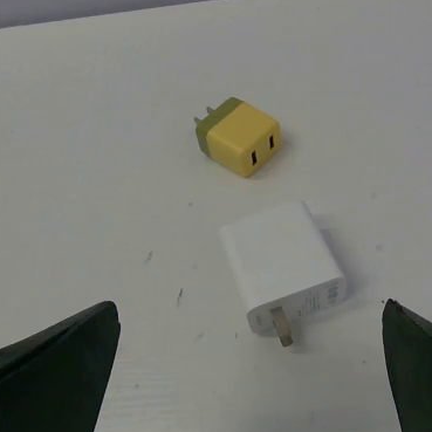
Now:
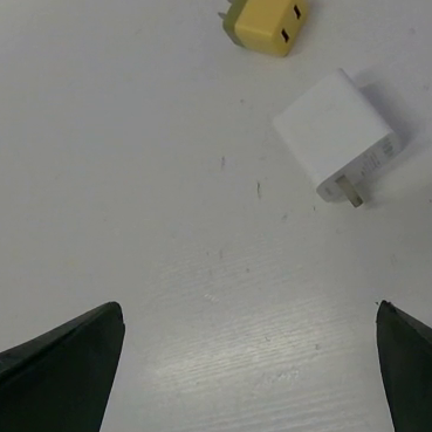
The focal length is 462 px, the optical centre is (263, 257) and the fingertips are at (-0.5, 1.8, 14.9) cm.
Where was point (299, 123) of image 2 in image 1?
[248, 239]
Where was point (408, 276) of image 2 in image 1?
out of view
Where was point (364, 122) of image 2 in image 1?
[316, 259]
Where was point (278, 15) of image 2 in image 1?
[253, 138]
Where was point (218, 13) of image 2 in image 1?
[194, 118]
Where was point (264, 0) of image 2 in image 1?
[243, 120]
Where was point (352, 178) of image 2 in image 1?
[289, 313]
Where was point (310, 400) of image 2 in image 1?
out of view
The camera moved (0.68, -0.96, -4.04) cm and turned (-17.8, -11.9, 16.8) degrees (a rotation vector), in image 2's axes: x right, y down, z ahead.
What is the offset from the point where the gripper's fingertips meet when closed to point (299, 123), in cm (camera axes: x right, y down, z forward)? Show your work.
Match in image 1: (248, 239)
Lens distortion: small
With the camera's turn undone = (248, 239) rotated by (17.8, 11.9, -16.8) degrees = (319, 80)
Disparity in y = 80 - 123 = -43 px
Pixels from centre = 80 - 257 = -177 px
Depth = (focal length * move down - pixels from centre * move ahead) / disparity = (462 * (-0.96) - (-177) * (-4.04)) / (-43) = (-443.52 - 715.08) / (-43) = -1158.6 / (-43) = 26.9 cm
Right of the camera = (x - centre x) * depth / focal length = (299 - 263) * 26.9 / 462 = 2.1 cm
Down from the camera = (y - centre y) * depth / focal length = (123 - 257) * 26.9 / 462 = -7.8 cm
From the fingertips = (right, down, depth) - fingertips = (2.1, -7.8, 26.9) - (-0.5, 1.8, 14.9) = (2.6, -9.6, 12.0) cm
Between the fingers? no
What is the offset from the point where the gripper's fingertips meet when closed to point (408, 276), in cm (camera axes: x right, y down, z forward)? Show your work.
Match in image 1: out of view, so can't triangulate
Depth by eye ~ 25.9 cm
Right of the camera = (x - centre x) * depth / focal length = (408 - 263) * 25.9 / 462 = 8.1 cm
Down from the camera = (y - centre y) * depth / focal length = (276 - 257) * 25.9 / 462 = 1.1 cm
From the fingertips = (right, down, depth) - fingertips = (8.1, 1.1, 25.9) - (-0.5, 1.8, 14.9) = (8.6, -0.7, 11.0) cm
Between the fingers? no
